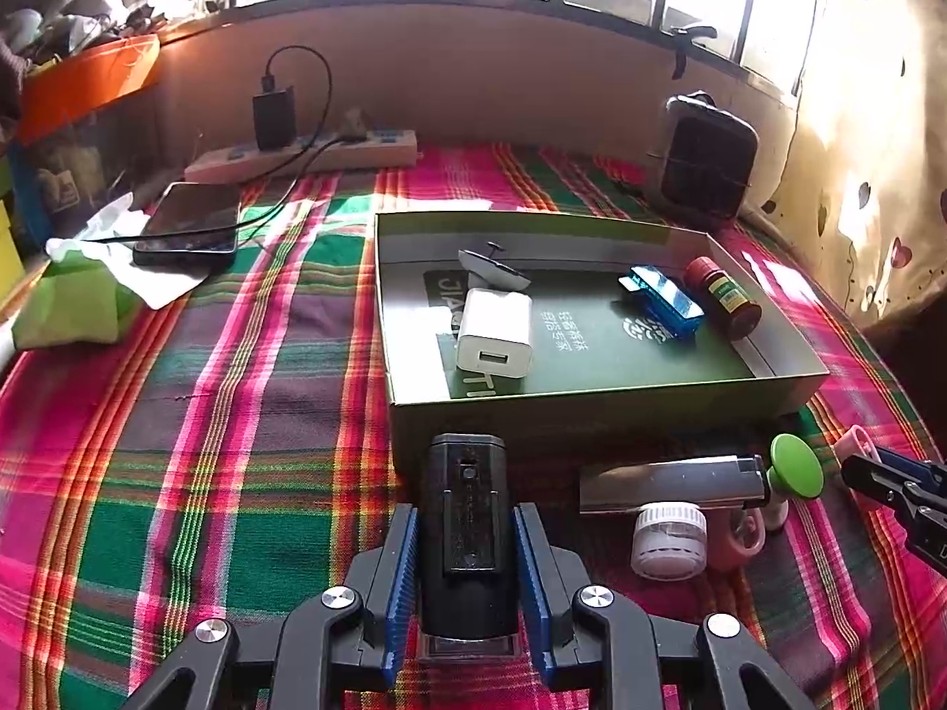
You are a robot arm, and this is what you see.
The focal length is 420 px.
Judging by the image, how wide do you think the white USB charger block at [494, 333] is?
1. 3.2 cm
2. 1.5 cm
1
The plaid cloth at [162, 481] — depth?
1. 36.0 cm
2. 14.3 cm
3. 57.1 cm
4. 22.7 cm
2
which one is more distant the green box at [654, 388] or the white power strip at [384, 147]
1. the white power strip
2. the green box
1
